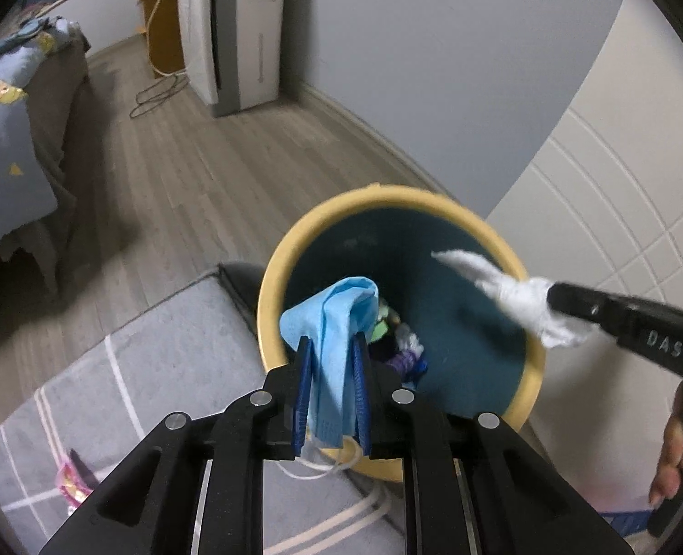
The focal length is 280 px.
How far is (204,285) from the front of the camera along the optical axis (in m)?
0.224

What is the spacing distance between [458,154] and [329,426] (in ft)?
1.798

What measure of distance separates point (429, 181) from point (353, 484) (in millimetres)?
578

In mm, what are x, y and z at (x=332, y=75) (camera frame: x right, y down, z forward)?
(-23, -550, 621)

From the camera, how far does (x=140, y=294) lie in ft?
1.418

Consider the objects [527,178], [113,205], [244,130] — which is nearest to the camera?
[527,178]

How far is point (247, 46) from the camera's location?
554 millimetres

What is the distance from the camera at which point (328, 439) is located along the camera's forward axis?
96 mm

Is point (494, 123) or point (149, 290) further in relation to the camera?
point (149, 290)

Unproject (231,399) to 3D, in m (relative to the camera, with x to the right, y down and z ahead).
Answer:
(-0.082, 0.092, 0.186)

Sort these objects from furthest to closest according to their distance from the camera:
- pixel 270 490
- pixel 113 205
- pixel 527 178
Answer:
pixel 113 205 → pixel 527 178 → pixel 270 490

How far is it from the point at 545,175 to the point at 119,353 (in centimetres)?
47.2

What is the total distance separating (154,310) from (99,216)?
1.800ft

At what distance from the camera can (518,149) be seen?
37.8 centimetres

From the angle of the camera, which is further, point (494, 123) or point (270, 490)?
point (494, 123)

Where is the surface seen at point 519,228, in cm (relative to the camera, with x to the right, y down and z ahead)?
(23.5, -6.4, 31.4)

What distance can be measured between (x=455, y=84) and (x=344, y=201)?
384 millimetres

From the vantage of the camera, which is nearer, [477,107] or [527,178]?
[527,178]

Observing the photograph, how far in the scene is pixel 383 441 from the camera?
0.063 metres

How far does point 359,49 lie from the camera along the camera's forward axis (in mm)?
500

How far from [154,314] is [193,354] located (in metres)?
0.054

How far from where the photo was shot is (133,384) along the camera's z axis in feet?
0.570

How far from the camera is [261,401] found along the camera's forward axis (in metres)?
0.074
